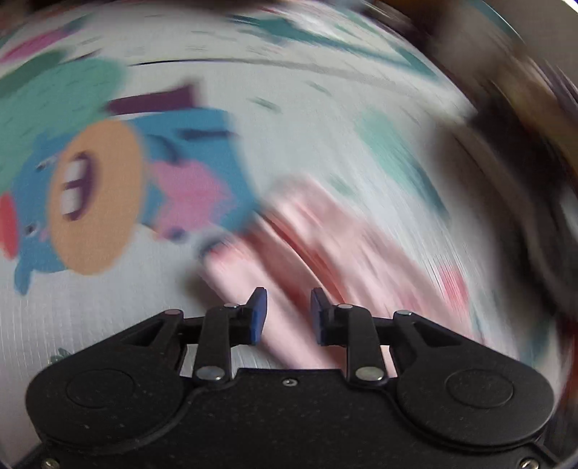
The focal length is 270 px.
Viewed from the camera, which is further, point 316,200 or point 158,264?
point 316,200

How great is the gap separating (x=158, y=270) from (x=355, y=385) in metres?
0.17

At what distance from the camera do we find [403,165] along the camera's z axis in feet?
1.11

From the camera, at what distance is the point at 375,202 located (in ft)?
0.93

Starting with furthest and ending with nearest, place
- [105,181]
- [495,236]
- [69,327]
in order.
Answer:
[495,236] > [105,181] > [69,327]

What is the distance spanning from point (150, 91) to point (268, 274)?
0.855 feet

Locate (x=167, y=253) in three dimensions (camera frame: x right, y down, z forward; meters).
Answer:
(-0.092, 0.015, 0.187)

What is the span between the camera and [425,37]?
1015 mm

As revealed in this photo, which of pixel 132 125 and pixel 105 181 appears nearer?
pixel 105 181

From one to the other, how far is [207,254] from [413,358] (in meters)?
0.17

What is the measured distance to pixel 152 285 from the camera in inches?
6.76

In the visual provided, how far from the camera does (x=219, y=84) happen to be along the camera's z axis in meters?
0.30

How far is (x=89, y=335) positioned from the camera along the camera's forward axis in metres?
0.14

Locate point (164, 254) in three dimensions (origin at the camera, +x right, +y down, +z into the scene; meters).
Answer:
(-0.094, 0.016, 0.186)

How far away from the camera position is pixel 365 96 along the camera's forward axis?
1.329 feet

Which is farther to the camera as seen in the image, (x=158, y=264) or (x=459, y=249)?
(x=459, y=249)

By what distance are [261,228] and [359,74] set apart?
1.385 feet

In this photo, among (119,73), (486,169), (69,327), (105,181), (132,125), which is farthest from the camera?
(486,169)

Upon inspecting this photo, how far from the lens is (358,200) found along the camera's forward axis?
275 millimetres

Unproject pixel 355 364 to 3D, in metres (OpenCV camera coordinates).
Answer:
(0.017, 0.035, 0.064)

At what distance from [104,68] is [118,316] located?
34.6 centimetres

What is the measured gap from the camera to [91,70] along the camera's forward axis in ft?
0.82

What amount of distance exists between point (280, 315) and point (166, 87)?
11.52 inches
